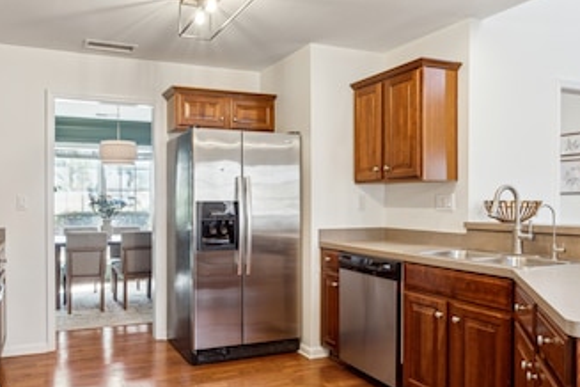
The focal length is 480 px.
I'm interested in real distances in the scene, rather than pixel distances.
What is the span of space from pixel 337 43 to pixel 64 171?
17.2 ft

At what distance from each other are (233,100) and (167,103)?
1.87 ft

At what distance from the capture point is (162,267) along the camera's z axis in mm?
4100

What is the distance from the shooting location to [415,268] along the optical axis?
2913mm

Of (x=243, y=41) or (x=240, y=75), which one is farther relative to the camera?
(x=240, y=75)

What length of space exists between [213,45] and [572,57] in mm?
2630

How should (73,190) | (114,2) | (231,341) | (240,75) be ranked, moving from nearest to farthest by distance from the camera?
1. (114,2)
2. (231,341)
3. (240,75)
4. (73,190)

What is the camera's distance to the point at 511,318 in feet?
7.80

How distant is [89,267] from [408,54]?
145 inches

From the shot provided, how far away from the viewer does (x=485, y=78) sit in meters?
3.51

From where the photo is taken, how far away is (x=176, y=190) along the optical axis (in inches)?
152

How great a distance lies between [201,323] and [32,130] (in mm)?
2011

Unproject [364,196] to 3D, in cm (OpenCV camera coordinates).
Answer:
(58, 3, 408)

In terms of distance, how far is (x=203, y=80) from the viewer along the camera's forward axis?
14.4 feet

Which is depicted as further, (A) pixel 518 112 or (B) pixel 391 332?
(A) pixel 518 112

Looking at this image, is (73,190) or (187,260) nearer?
(187,260)

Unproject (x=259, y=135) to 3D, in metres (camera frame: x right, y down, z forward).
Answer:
(-0.26, -0.44, 3.75)

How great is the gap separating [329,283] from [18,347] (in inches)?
96.6

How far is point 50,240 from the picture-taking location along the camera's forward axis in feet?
12.0

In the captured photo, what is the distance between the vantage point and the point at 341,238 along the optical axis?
391 cm

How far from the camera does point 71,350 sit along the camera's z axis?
3.66 meters

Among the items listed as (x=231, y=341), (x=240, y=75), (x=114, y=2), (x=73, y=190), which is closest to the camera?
(x=114, y=2)

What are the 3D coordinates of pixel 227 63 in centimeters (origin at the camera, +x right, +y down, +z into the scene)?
(-58, -115, 432)
